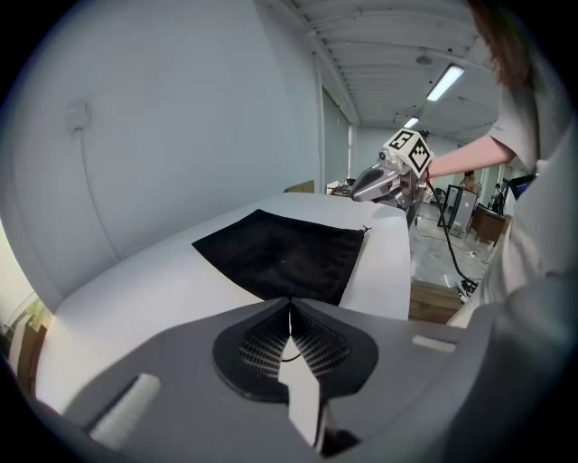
(1) Less than 2 in between the lens and the spot at pixel (279, 304)?
Solution: nope
(2) distance from the spot at pixel (368, 122) to the bag seen at (280, 253)? Answer in a sentence.
Solution: The estimated distance from the bag seen at (280, 253) to the spot at pixel (368, 122) is 226.0 in.
(3) Is the bag seen at (280, 253) nearer than 19 in to the camera or not?
Solution: yep
